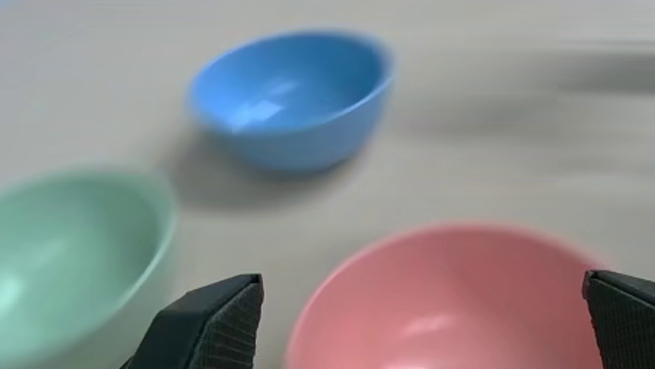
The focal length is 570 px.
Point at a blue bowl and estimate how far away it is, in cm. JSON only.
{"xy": [292, 100], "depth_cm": 41.8}
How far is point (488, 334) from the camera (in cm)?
25.4
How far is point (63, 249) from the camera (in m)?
0.33
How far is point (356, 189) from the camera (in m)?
0.35
